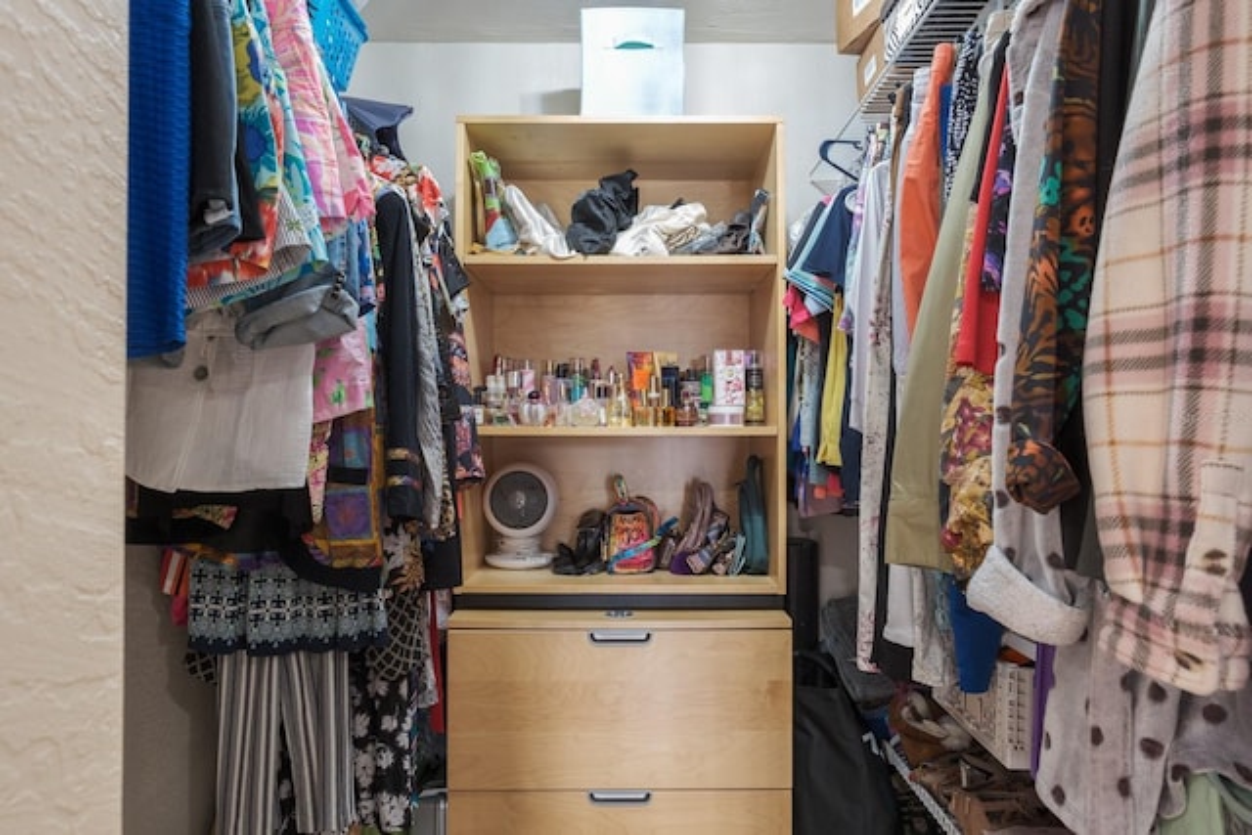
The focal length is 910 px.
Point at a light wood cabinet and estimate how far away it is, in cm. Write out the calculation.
Position in the image: (626, 325)
Edges: (626, 122), (630, 591)
Size in the image = sqrt((630 - 626)^2 + (591 - 122)^2) = 469 px
Actual size ≈ 136.3 cm
Distance from the camera = focal length * actual size / size in the image = 910 * 136.3 / 469 = 264.5 cm
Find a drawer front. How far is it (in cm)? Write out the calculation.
Position in the image: (617, 710)
Edges: (448, 710), (789, 706)
Size in the image = sqrt((789 - 448)^2 + (710 - 706)^2) = 341 px
Actual size ≈ 81.3 cm
Distance from the camera = focal length * actual size / size in the image = 910 * 81.3 / 341 = 217.0 cm
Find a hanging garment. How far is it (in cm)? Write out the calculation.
Position in the image: (875, 415)
Edges: (863, 667), (904, 87)
Size in the image = sqrt((904 - 863)^2 + (667 - 87)^2) = 581 px
Actual size ≈ 105.7 cm
Distance from the camera = focal length * actual size / size in the image = 910 * 105.7 / 581 = 165.6 cm
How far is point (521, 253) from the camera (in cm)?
235.7
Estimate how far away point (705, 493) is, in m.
2.583
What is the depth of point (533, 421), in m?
2.388
